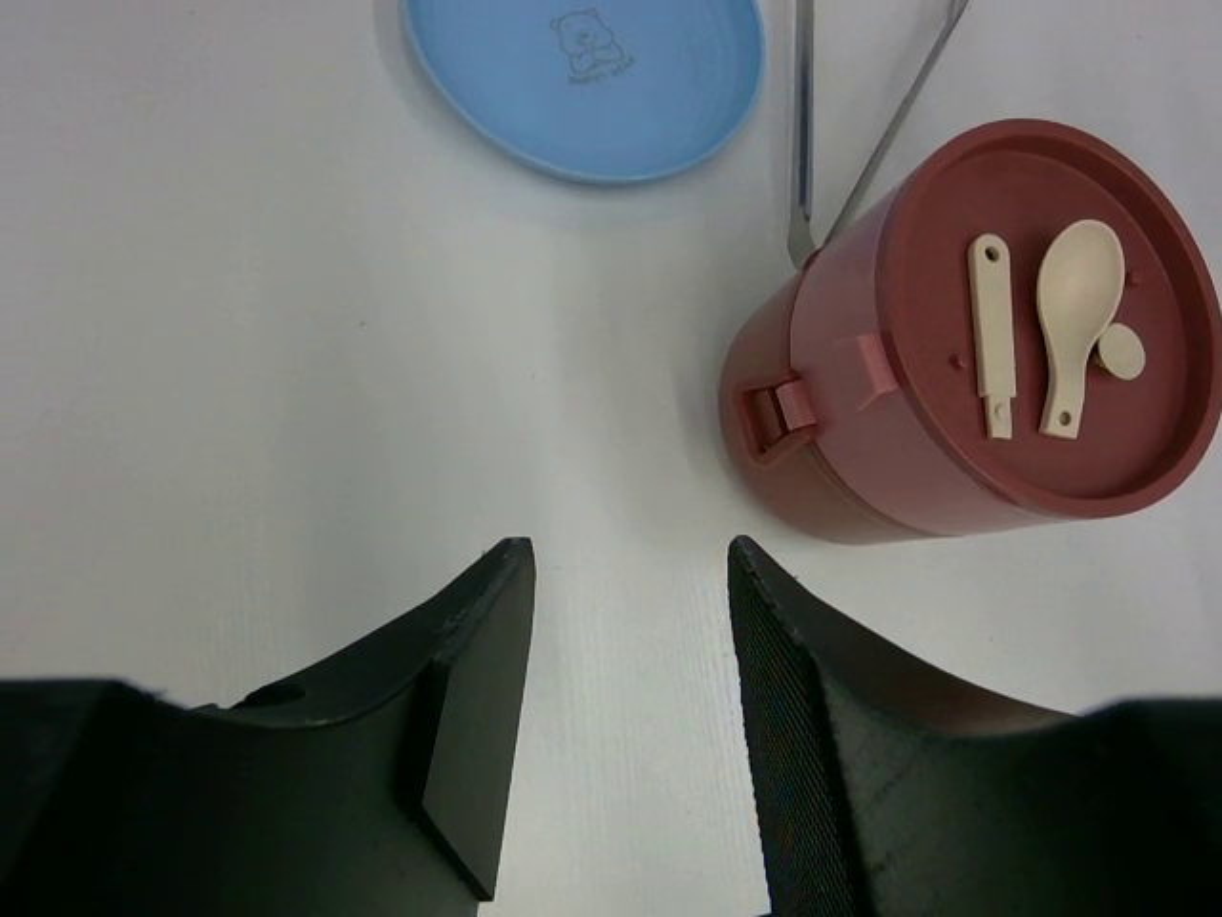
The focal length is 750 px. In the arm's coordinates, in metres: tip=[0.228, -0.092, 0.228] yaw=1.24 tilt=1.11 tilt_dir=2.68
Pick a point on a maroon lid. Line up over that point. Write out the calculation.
Maroon lid: at (1016, 180)
Where the gripper would land: (509, 599)
Offset right in the picture ≈ 0.161 m
Offset up in the picture ≈ 0.146 m
Picture right, in the arm's axes = (cos(yaw), sin(yaw)) = (cos(1.24), sin(1.24)) = (0.325, 0.946)
Picture up, in the arm's axes = (-sin(yaw), cos(yaw)) = (-0.946, 0.325)
Move = offset right · picture right + offset up · picture up = 0.161 · (0.325, 0.946) + 0.146 · (-0.946, 0.325) = (-0.086, 0.200) m
Goal = tip + move = (0.228, -0.092) + (-0.086, 0.200) = (0.142, 0.108) m
Distance to move = √((-0.086)² + 0.200²) = 0.218 m
Lined up before moving (within 0.02 m)? 0.218 ≥ 0.02, so no
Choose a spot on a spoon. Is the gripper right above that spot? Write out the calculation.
Spoon: at (1079, 285)
Where the gripper would land: (509, 599)
Offset right in the picture ≈ 0.175 m
Offset up in the picture ≈ 0.102 m
Picture right, in the arm's axes = (cos(yaw), sin(yaw)) = (cos(1.24), sin(1.24)) = (0.325, 0.946)
Picture up, in the arm's axes = (-sin(yaw), cos(yaw)) = (-0.946, 0.325)
Move = offset right · picture right + offset up · picture up = 0.175 · (0.325, 0.946) + 0.102 · (-0.946, 0.325) = (-0.040, 0.199) m
Goal = tip + move = (0.228, -0.092) + (-0.040, 0.199) = (0.188, 0.107) m
Distance to move = √((-0.040)² + 0.199²) = 0.203 m
Lined up (within 0.02 m)? 0.203 ≥ 0.02, so no
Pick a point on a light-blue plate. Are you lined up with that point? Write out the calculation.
Light-blue plate: at (617, 90)
Where the gripper would land: (509, 599)
Offset right in the picture ≈ 0.048 m
Offset up in the picture ≈ 0.280 m
Picture right, in the arm's axes = (cos(yaw), sin(yaw)) = (cos(1.24), sin(1.24)) = (0.325, 0.946)
Picture up, in the arm's axes = (-sin(yaw), cos(yaw)) = (-0.946, 0.325)
Move = offset right · picture right + offset up · picture up = 0.048 · (0.325, 0.946) + 0.280 · (-0.946, 0.325) = (-0.249, 0.136) m
Goal = tip + move = (0.228, -0.092) + (-0.249, 0.136) = (-0.021, 0.044) m
Distance to move = √((-0.249)² + 0.136²) = 0.284 m
Lined up (within 0.02 m)? 0.284 ≥ 0.02, so no
